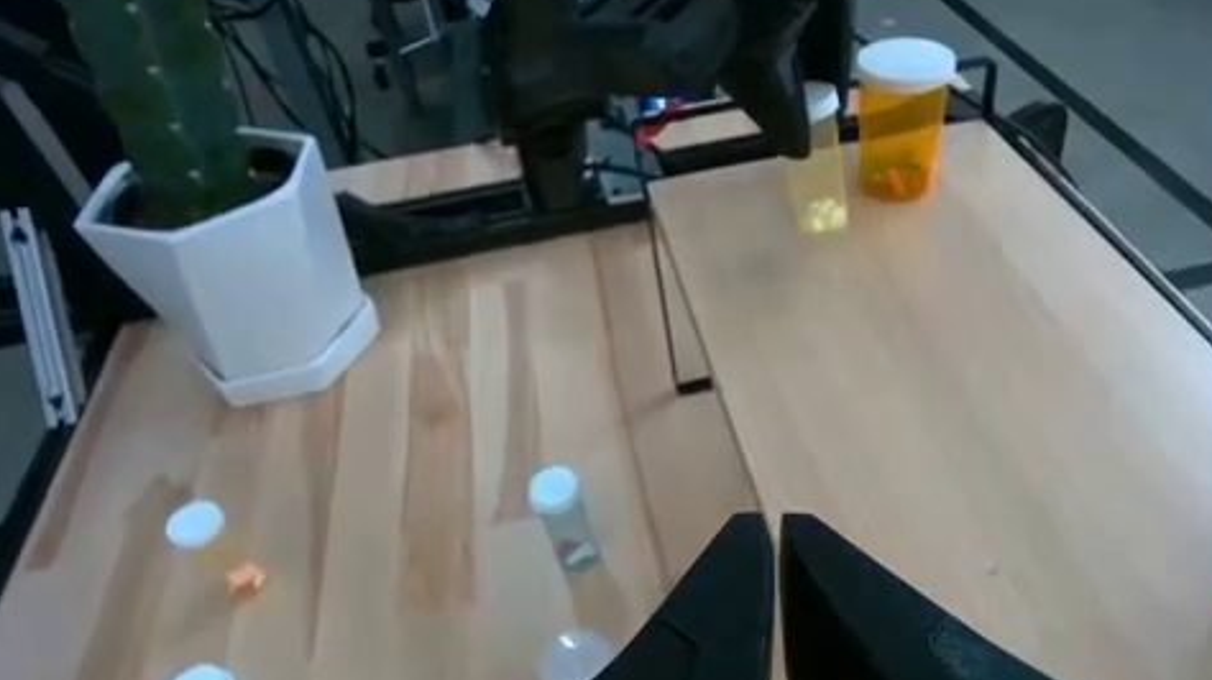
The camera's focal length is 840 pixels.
**Compute the real length of the orange bottle at (x=903, y=118). Measure in centimetres. Answer in a sentence.**
The estimated length of the orange bottle at (x=903, y=118) is 7.6 cm.

**Looking at the picture, what's the actual width of the orange bottle at (x=903, y=118)? Measure in centimetres. Answer in a sentence.**
The orange bottle at (x=903, y=118) is roughly 3.9 cm across.

**How far does the camera sit from the orange bottle at (x=903, y=118)? Measure in centimetres. Answer in a sentence.**
The distance between the camera and the orange bottle at (x=903, y=118) comes out to 38.9 cm.

